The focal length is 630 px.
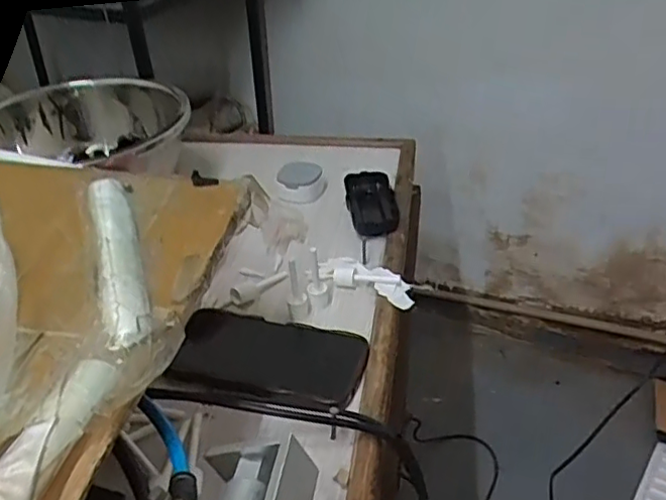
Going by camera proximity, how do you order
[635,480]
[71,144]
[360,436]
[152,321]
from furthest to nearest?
[635,480]
[71,144]
[360,436]
[152,321]

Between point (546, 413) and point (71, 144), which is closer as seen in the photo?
point (71, 144)

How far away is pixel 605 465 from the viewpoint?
1265 mm

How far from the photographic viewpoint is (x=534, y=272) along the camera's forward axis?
5.064ft

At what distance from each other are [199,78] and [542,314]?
1032 mm

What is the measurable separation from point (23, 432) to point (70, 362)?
0.06 m

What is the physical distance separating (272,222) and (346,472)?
31.7 cm

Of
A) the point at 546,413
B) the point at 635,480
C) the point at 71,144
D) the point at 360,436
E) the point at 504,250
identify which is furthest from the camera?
the point at 504,250

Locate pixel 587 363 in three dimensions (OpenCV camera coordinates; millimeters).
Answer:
(634, 283, 1564)

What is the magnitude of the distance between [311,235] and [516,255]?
0.96 meters

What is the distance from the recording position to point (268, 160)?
2.792ft

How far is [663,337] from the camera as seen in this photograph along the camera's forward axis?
1446mm

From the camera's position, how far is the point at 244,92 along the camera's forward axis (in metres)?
1.52

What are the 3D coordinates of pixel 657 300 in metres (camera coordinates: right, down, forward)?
(0.728, 0.114, 1.409)

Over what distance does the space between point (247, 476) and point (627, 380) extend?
4.625 ft

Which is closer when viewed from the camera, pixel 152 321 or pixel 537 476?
pixel 152 321

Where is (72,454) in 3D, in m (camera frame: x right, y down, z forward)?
(-0.121, 0.095, 0.291)

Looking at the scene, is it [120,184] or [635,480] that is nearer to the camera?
[120,184]

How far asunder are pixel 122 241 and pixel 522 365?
55.63 inches

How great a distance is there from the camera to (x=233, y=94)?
1.55 metres

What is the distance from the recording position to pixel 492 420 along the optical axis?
1390 millimetres

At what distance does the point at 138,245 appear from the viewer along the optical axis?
1.378ft

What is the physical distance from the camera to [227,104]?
156.7cm
